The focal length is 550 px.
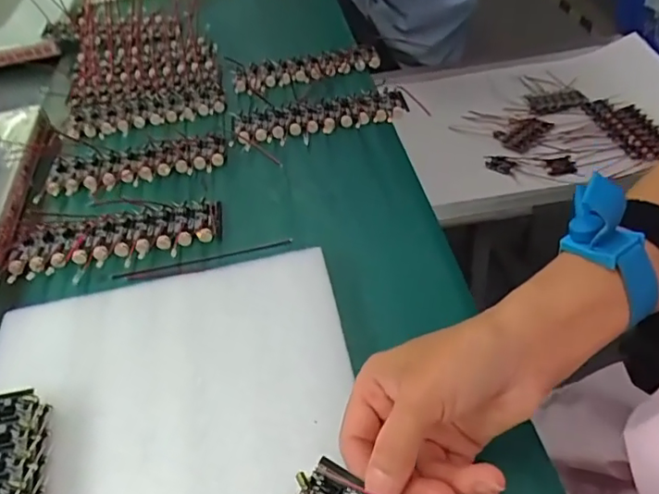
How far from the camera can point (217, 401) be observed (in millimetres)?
308

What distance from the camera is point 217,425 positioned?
29.9 centimetres

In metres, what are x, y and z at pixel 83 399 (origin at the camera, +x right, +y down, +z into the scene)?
(-0.141, 0.087, 0.316)

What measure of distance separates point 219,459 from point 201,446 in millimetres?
13

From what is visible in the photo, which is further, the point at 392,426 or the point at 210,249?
the point at 210,249

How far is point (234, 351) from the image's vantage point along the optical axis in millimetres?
329

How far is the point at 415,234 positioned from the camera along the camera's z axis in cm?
40.0

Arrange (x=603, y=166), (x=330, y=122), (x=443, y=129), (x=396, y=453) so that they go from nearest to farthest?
1. (x=396, y=453)
2. (x=330, y=122)
3. (x=603, y=166)
4. (x=443, y=129)

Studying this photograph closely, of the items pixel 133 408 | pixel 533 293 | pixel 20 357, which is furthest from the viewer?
pixel 20 357

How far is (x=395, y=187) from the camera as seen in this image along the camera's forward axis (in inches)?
17.18

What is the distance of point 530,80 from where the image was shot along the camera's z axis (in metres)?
1.013

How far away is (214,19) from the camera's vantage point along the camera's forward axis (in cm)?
84.0

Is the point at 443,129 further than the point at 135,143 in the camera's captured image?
Yes

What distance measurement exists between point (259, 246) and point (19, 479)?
204 millimetres

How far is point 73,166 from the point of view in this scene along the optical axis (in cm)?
49.8

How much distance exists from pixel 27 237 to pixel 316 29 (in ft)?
1.770

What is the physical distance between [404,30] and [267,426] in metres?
0.951

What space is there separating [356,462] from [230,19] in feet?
2.470

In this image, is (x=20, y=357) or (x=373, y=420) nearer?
(x=373, y=420)

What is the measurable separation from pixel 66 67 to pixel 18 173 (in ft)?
0.746

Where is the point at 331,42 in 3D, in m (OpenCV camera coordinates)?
(0.003, -0.306, 0.819)

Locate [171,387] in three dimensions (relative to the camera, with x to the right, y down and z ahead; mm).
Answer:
(-91, 81, 316)

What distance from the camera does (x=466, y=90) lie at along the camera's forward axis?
98.4 centimetres
